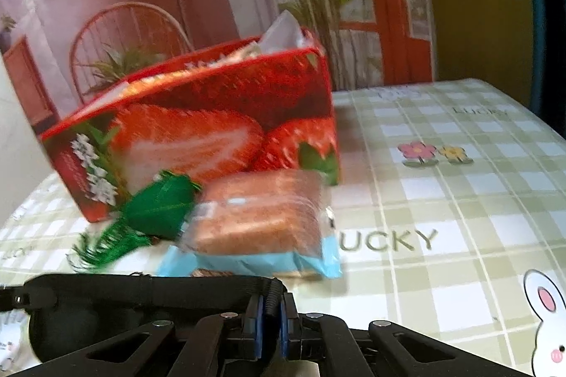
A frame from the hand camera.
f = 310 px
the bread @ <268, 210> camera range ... 21.2 centimeters
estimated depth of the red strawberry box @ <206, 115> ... 24.4 centimeters
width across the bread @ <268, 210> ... 9.6 centimeters
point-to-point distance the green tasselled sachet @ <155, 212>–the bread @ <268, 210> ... 10.5 centimeters
